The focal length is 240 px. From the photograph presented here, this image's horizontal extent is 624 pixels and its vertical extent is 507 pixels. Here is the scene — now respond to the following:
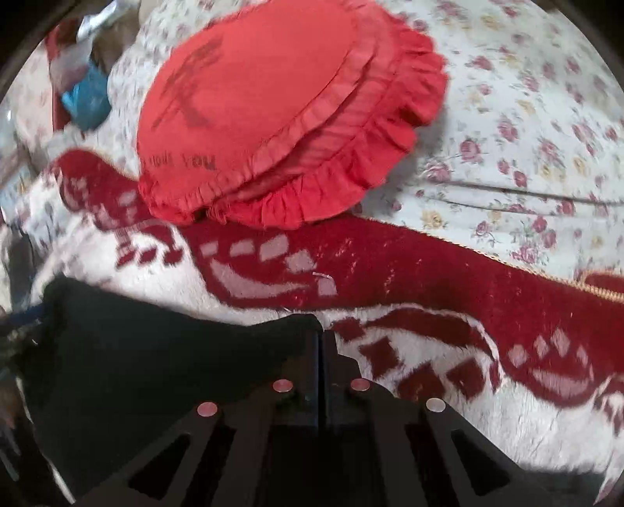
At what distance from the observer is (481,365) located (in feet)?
0.371

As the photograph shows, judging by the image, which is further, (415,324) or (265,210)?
(265,210)

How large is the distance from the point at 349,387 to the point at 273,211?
17.4 centimetres

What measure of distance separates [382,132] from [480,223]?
158mm

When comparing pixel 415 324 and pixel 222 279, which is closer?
pixel 415 324

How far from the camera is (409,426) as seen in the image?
0.063 metres

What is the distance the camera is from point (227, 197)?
0.214 metres

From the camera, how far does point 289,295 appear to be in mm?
155

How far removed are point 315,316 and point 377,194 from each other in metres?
0.183

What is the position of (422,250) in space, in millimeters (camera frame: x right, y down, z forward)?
(92, -22, 189)

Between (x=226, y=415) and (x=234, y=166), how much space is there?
0.195 metres

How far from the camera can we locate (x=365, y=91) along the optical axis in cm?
14.5

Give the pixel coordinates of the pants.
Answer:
(156, 350)

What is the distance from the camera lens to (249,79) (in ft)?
0.501

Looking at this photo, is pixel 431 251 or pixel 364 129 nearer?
pixel 364 129

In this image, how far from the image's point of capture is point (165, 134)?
0.195 metres

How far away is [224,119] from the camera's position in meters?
0.171

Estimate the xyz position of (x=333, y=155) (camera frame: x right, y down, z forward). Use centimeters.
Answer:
(1.6, -10.2, 18.3)
